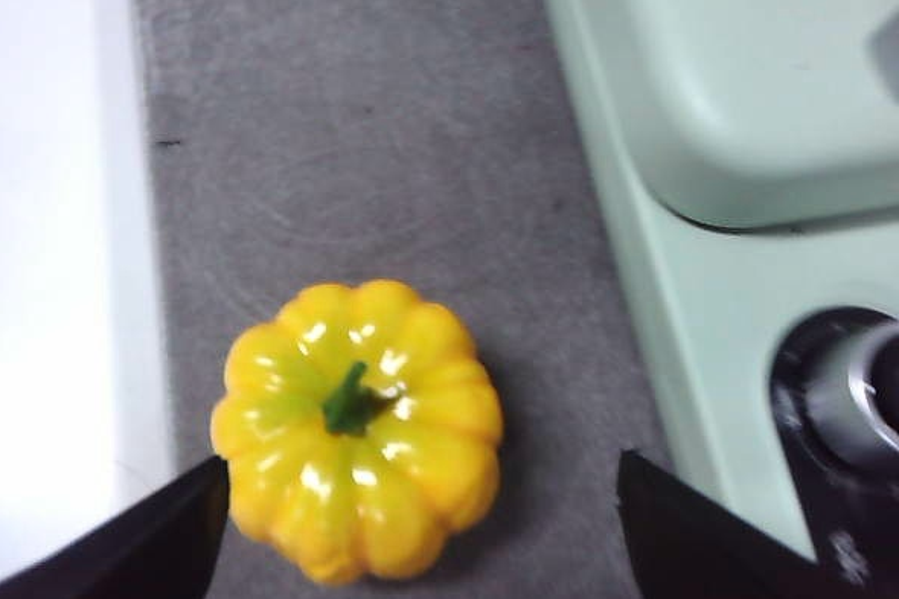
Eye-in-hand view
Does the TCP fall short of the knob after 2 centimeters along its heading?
Yes
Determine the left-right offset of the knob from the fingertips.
9.7 centimeters right
